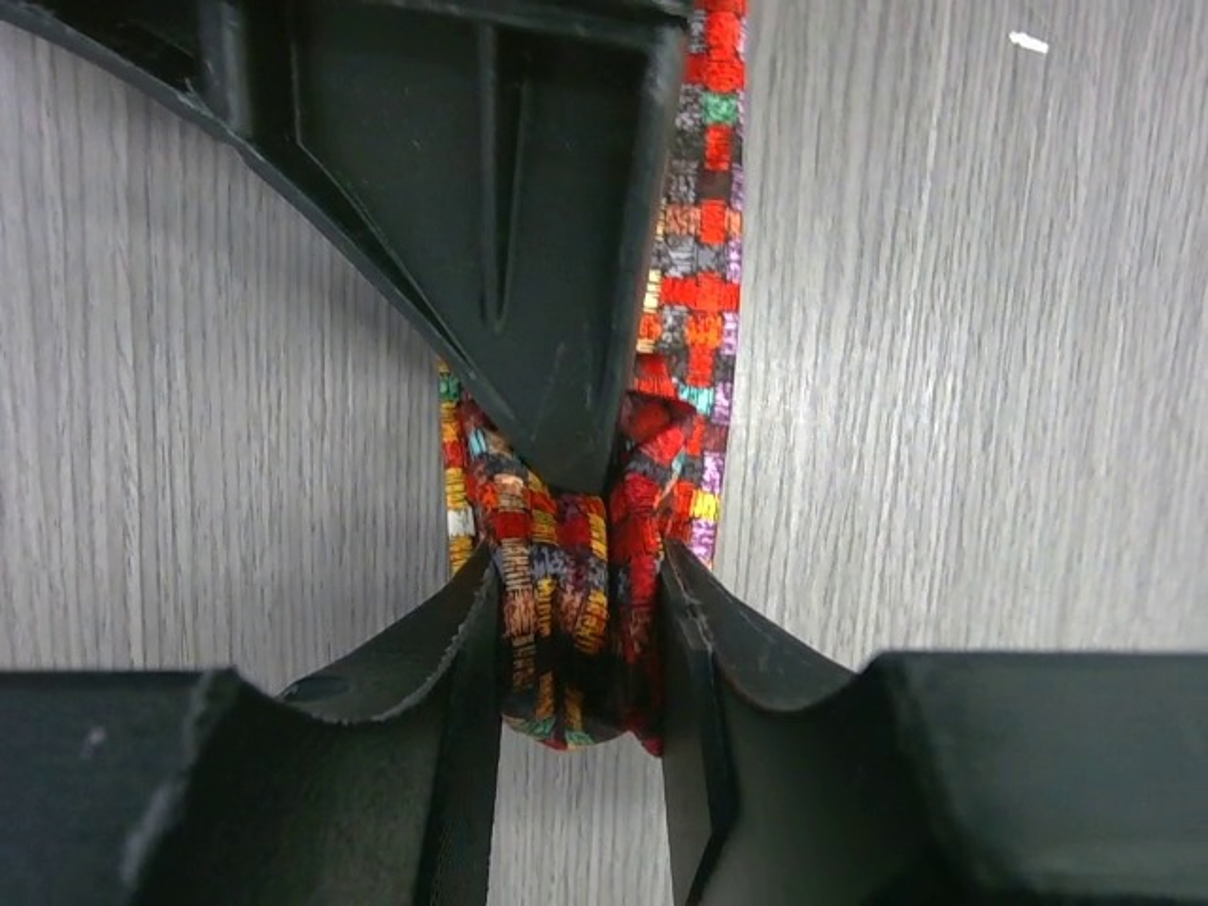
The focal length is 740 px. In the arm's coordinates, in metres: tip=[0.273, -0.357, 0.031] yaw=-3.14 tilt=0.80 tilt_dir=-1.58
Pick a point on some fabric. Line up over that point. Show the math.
Fabric: pixel (576, 555)
Going straight down, the gripper lands at: (589, 547)
Error right in the picture ~ -0.002 m
Error up in the picture ~ 0.002 m
Picture right, in the arm's axes = (cos(yaw), sin(yaw)) = (cos(-3.14), sin(-3.14)) = (-1.000, -0.002)
Picture up, in the arm's axes = (-sin(yaw), cos(yaw)) = (0.002, -1.000)
Move = error right * picture right + error up * picture up = -0.002 * (-1.000, -0.002) + 0.002 * (0.002, -1.000) = (0.002, -0.002) m
Goal = tip + move = (0.273, -0.357) + (0.002, -0.002) = (0.275, -0.359) m
Distance to move = sqrt(0.002**2 + (-0.002)**2) = 0.003 m
Lined up to begin with (within 0.02 m)? 0.003 < 0.02, so yes
